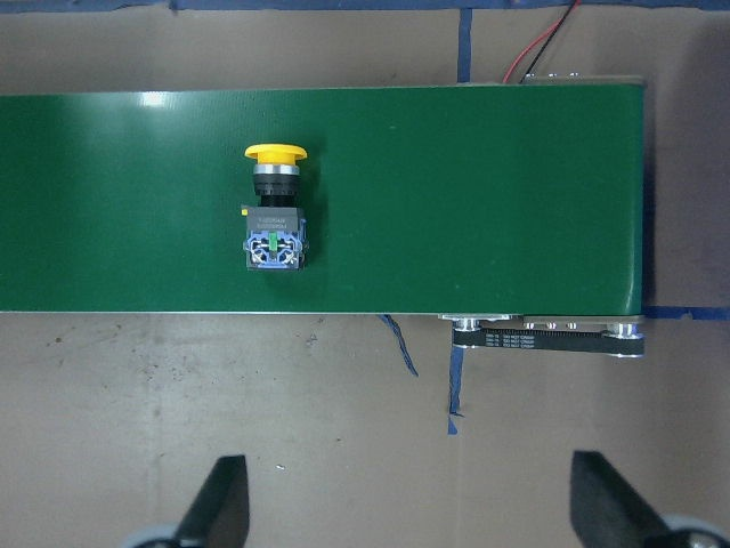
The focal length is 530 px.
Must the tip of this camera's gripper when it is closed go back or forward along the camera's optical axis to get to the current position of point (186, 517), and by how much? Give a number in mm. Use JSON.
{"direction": "back", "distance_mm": 46}

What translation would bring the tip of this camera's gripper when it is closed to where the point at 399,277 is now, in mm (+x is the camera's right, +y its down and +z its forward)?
(10, -55, 193)

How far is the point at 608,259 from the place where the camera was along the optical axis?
34.7 centimetres

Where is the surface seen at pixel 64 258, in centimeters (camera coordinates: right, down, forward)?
(-20.8, -1.1, 36.4)

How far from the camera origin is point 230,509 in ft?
0.42

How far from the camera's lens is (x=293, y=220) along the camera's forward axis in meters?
0.33

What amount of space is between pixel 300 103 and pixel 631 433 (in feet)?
1.17

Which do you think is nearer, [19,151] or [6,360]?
[19,151]

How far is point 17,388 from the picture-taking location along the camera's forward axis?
0.44m

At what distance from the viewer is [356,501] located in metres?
0.43

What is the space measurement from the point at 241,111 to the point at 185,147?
0.04 meters

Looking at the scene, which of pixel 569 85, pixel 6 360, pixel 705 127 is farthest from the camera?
pixel 6 360

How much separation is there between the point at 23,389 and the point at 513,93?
0.45 metres

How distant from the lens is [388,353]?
42.8cm

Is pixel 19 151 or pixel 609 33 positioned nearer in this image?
pixel 19 151

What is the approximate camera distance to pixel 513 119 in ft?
1.14

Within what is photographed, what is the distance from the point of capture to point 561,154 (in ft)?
1.13

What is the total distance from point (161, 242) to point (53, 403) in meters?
0.20

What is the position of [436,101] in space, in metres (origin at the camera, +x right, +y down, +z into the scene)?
(0.045, -0.113, 0.348)

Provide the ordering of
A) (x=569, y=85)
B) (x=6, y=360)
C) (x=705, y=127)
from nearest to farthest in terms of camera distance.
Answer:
(x=569, y=85) → (x=705, y=127) → (x=6, y=360)

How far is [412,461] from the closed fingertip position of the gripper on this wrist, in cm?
28.6

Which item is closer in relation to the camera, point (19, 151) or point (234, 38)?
point (19, 151)

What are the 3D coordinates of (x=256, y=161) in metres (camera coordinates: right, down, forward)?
(-0.074, -0.075, 0.354)

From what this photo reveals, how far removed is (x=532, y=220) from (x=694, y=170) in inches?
6.50

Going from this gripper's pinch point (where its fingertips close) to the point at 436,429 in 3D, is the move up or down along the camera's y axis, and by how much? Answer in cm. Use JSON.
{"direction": "down", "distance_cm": 6.8}

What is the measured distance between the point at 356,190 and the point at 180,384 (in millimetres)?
223

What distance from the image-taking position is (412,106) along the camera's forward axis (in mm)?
348
